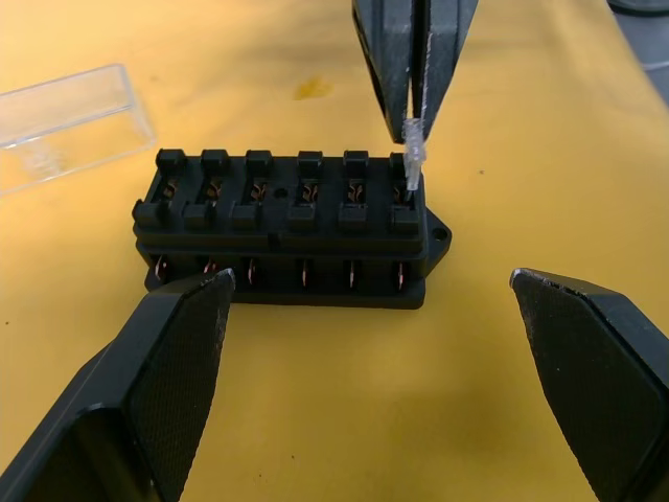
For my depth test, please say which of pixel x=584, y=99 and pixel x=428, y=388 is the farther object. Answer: pixel x=584, y=99
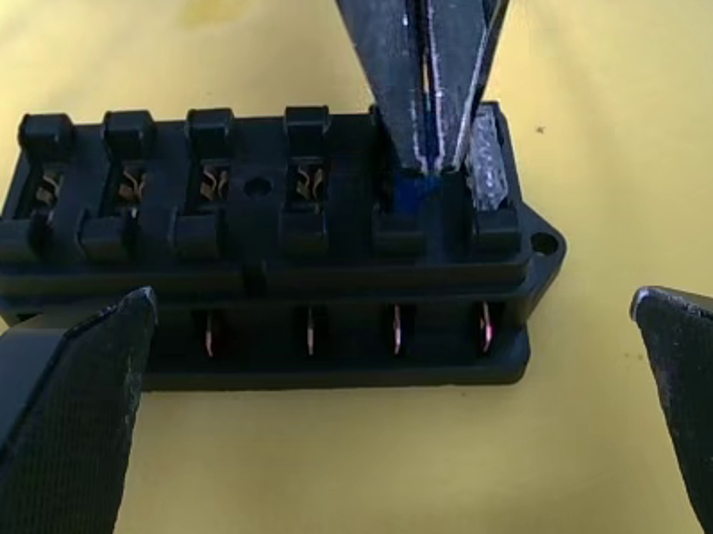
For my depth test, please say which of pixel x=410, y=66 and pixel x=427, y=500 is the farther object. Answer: pixel x=427, y=500
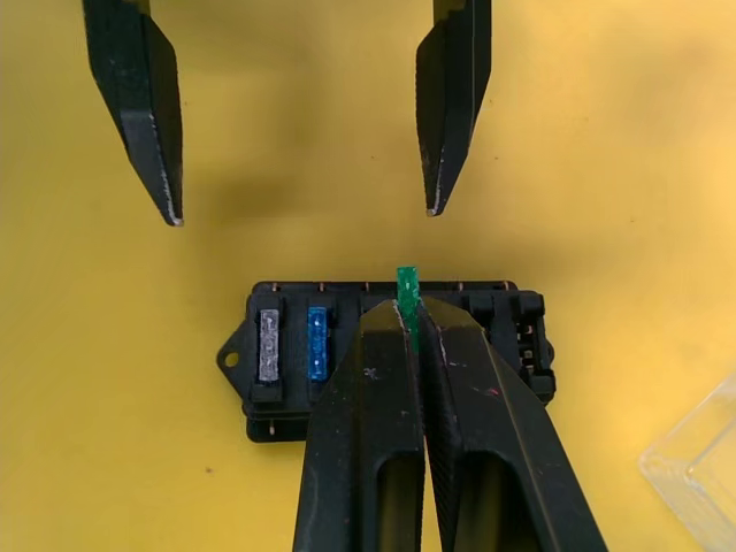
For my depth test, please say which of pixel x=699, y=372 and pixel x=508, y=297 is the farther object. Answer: pixel x=699, y=372
